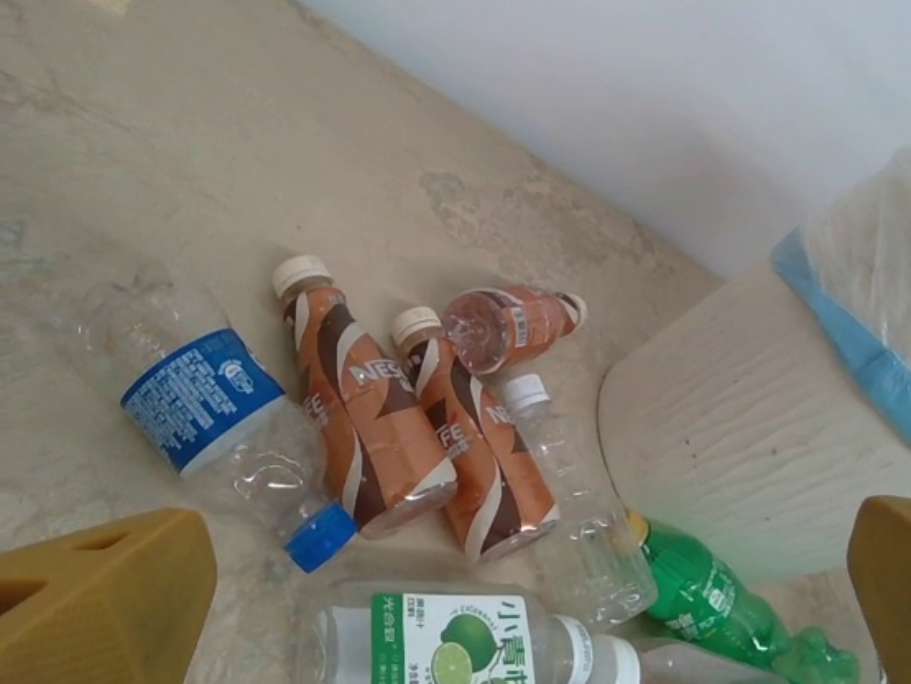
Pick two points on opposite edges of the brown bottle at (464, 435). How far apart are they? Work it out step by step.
Real span ≈ 16.3 cm
Edge pixels: (403, 313), (521, 548)
Apparent span = sqrt((521 - 403)^2 + (548 - 313)^2) = 263 px
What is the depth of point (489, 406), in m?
0.384
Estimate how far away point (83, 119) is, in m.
0.365
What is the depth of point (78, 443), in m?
0.279
